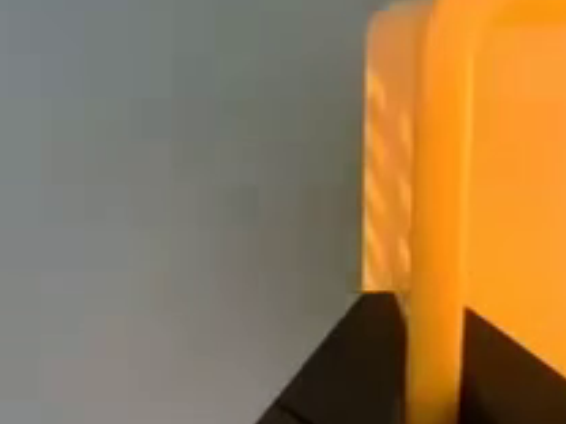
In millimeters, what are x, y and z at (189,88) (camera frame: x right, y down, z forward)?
(-14, -19, 141)

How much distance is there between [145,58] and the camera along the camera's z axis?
0.14 meters

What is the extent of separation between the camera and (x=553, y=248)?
0.498 ft

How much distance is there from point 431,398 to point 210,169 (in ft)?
0.24

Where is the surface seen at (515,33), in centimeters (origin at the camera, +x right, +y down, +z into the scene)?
(3.8, -2.9, 14.0)

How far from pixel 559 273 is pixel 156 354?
0.07 meters

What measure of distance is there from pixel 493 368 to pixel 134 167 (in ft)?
0.26

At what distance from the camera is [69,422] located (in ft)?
0.52

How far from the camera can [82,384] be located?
0.16m

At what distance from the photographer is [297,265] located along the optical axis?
0.15m

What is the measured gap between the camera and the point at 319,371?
83mm

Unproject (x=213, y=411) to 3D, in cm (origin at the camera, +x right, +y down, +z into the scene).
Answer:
(-1.2, 3.5, 15.9)

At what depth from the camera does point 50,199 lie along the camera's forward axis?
0.476 ft

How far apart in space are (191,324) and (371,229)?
3.5 cm

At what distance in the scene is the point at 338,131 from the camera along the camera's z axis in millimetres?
144

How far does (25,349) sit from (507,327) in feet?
0.27

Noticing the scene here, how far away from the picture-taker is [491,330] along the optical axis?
91 millimetres

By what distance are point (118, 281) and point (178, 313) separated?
0.01 metres
